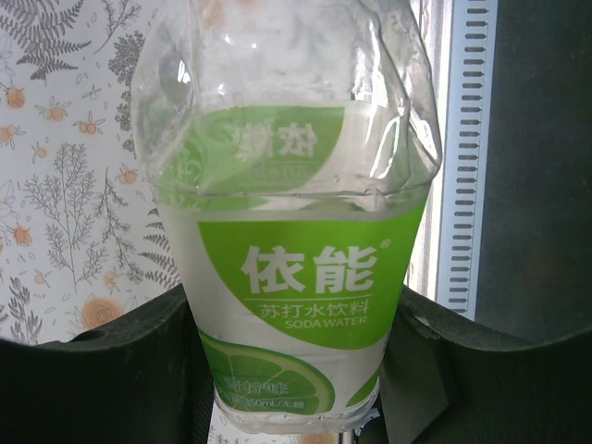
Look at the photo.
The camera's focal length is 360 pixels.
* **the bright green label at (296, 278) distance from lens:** 70 millimetres
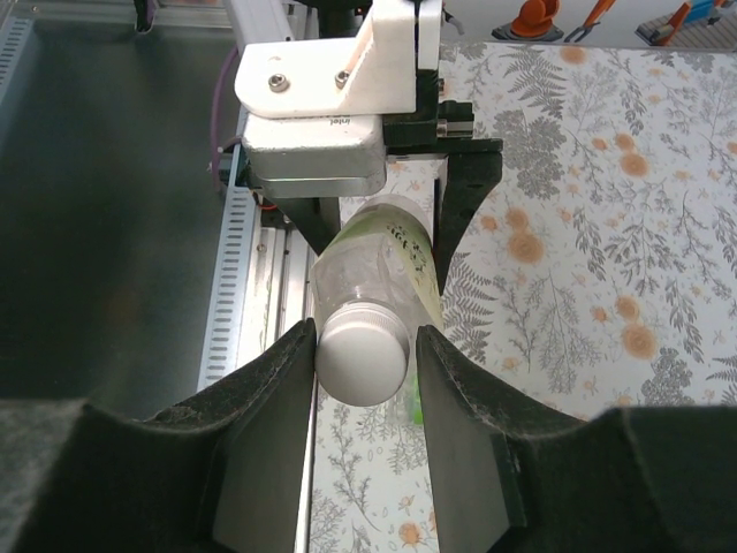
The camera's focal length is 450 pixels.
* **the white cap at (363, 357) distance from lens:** 140 millimetres
